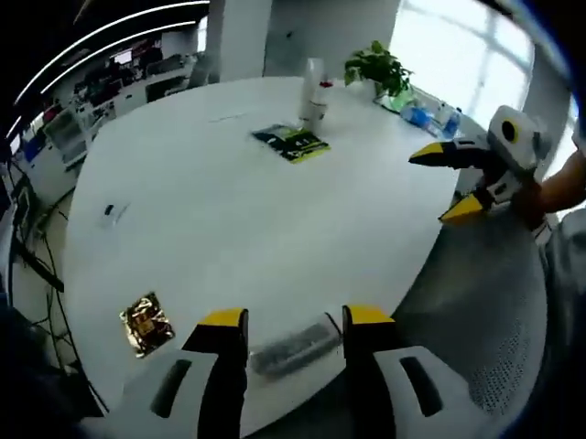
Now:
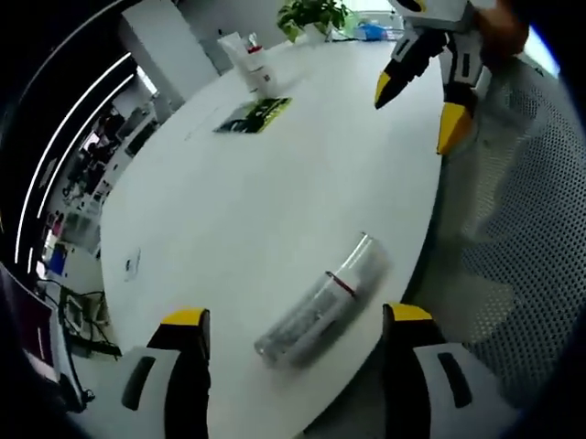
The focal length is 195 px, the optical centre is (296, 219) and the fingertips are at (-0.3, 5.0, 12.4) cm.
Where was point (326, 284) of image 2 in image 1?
[323, 322]
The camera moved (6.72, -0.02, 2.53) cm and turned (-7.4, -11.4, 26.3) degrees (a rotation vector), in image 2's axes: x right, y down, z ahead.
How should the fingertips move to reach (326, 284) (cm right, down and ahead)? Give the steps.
Same point in image 1: (323, 322)
Lens distortion: too large to triangulate
Depth ≈ 12.7 cm
Right of the camera ≈ 2.0 cm
Down from the camera ≈ 4.5 cm
From the fingertips = (right, down, depth) - fingertips = (2.0, 4.5, 12.7) - (-0.3, 5.0, 12.4) = (2.3, -0.5, 0.3) cm
Between the fingers? maybe
